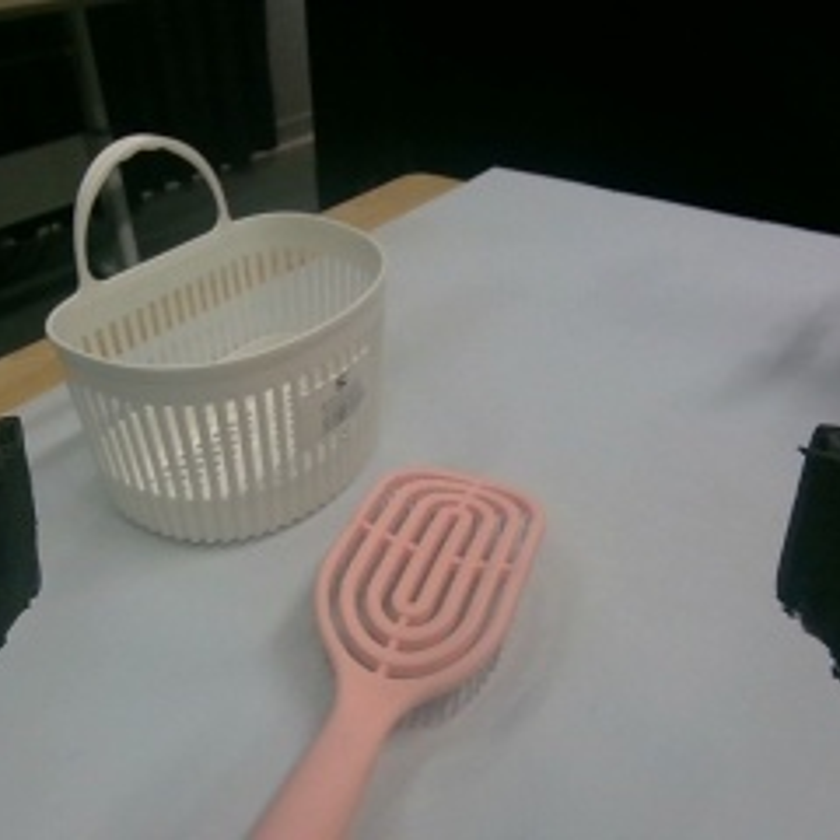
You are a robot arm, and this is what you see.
Find the true width of the basket.
=> About 15.0 centimeters
Compare the depth of the brush handle and the pink hairbrush. Which is farther?
=> The pink hairbrush
How far apart, point to point, are the basket at (250,435) and the brush handle at (316,799)?
=> About 14.1 centimeters
how far away is the basket from the camera in this shot
=> About 31.1 centimeters
